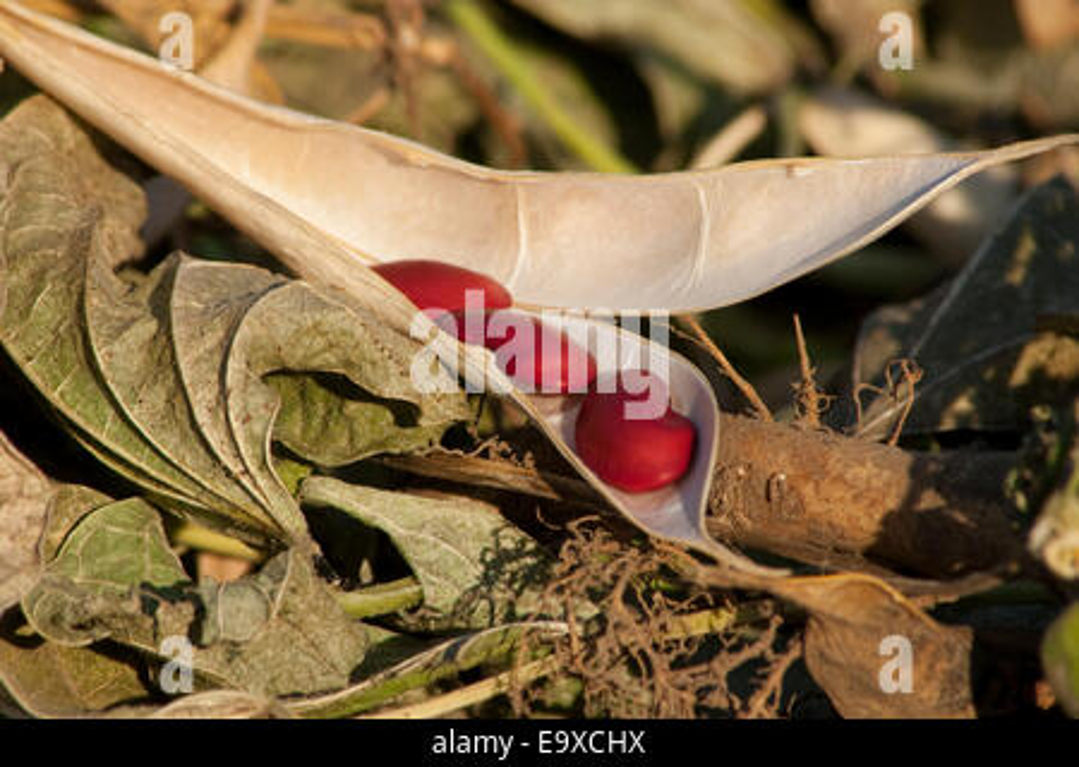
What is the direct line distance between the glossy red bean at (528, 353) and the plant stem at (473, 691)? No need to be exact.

3 cm

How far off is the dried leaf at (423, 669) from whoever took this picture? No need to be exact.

17 cm

